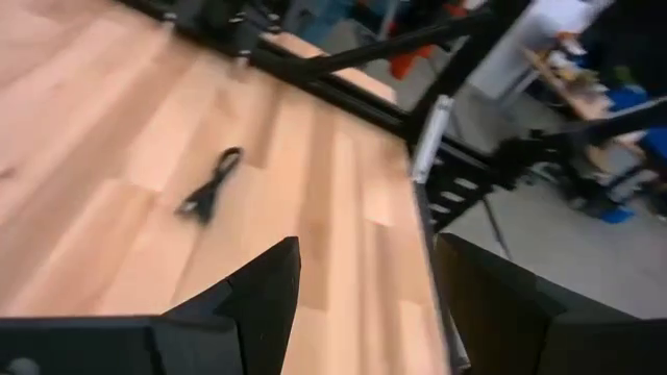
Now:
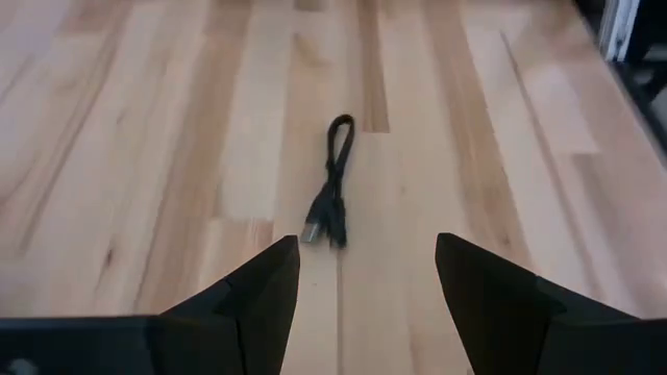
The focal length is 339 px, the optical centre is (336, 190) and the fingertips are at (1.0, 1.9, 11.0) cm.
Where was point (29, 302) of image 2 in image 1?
out of view
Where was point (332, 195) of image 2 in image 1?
[211, 190]
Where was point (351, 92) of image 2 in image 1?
[247, 138]
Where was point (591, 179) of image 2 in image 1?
[382, 239]
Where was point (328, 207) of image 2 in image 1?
[206, 197]
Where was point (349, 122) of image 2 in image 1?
[239, 154]
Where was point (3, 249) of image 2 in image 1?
out of view
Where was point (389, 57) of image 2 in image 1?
[280, 129]
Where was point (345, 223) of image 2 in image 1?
[212, 210]
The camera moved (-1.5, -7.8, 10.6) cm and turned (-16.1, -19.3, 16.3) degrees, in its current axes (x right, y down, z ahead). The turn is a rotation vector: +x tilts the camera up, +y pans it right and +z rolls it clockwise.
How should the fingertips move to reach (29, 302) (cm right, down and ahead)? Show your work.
Same point in image 1: out of view, so can't triangulate
Depth by eye ≈ 20.0 cm
Right of the camera ≈ -18.4 cm
Down from the camera ≈ 6.7 cm
From the fingertips = (right, down, depth) - fingertips = (-18.4, 6.7, 20.0) - (1.0, 1.9, 11.0) = (-19.4, 4.8, 9.0) cm
Would closing now pinch that exact spot? no
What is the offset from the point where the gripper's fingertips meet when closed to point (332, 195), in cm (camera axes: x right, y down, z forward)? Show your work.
Same point in image 1: (211, 190)
Lens distortion: small
Without the rotation = (211, 190) rotated by (16.1, 19.3, -16.3) degrees = (319, 114)
Disparity in y = 114 - 195 = -81 px
Pixels from centre = 114 - 190 = -76 px
Depth = (focal length · move down - pixels from centre · move ahead) / disparity = (339 · (-7.8) - (-76) · 10.6) / (-81) = (-2644.2 - (-805.6)) / (-81) = -1838.6 / (-81) = 22.7 cm
Right of the camera = (x - centre x) · depth / focal length = (332 - 336) · 22.7 / 339 = -0.3 cm
Down from the camera = (y - centre y) · depth / focal length = (195 - 190) · 22.7 / 339 = 0.3 cm
From the fingertips = (right, down, depth) - fingertips = (-0.3, 0.3, 22.7) - (1.0, 1.9, 11.0) = (-1.3, -1.6, 11.7) cm
Would closing now pinch that exact spot? no
